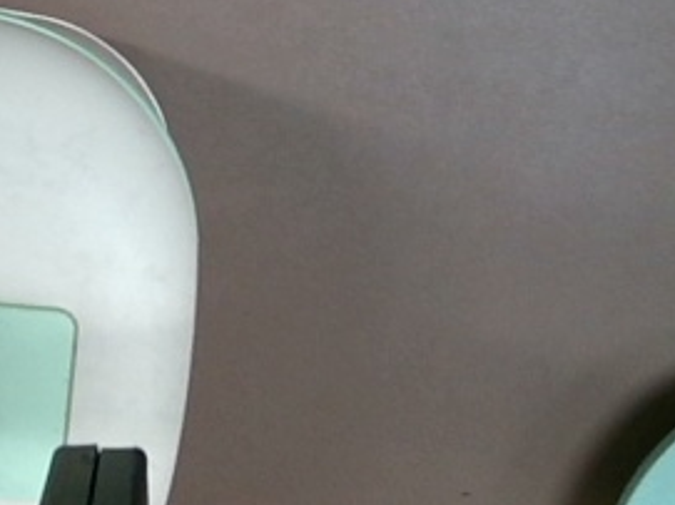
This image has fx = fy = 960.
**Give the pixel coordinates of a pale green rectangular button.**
column 16, row 399

